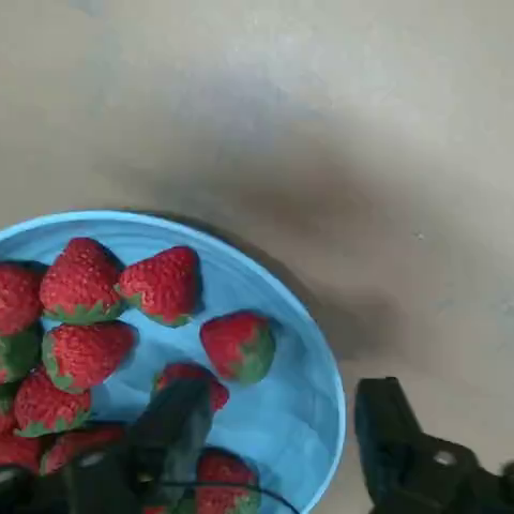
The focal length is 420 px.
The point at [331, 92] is 0.0 in above the table.
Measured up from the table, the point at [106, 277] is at 0.8 in.
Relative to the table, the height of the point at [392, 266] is 0.0 in.
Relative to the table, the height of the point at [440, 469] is 4.4 in.
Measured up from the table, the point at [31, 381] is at 0.9 in.
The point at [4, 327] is 1.4 in above the table.
